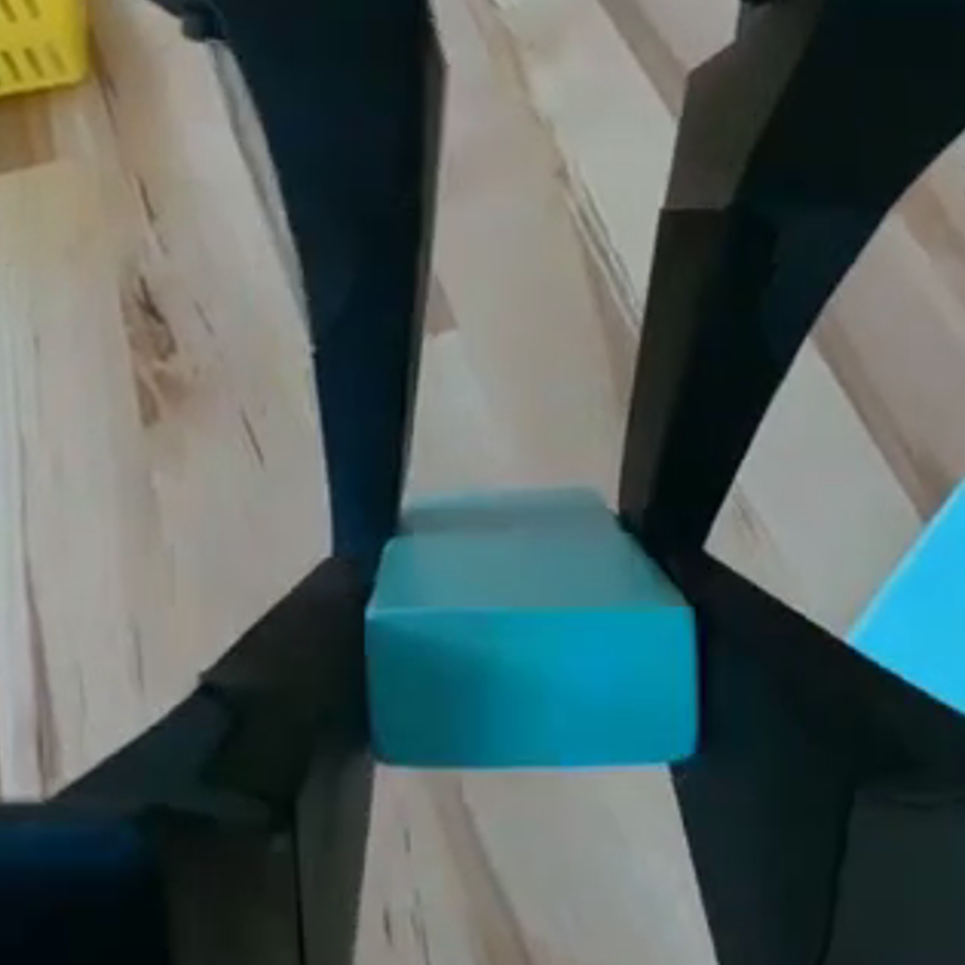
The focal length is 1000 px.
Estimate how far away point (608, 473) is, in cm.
24.8
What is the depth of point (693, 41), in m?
0.327
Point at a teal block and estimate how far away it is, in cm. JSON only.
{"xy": [531, 657], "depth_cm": 8.6}
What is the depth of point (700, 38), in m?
0.327
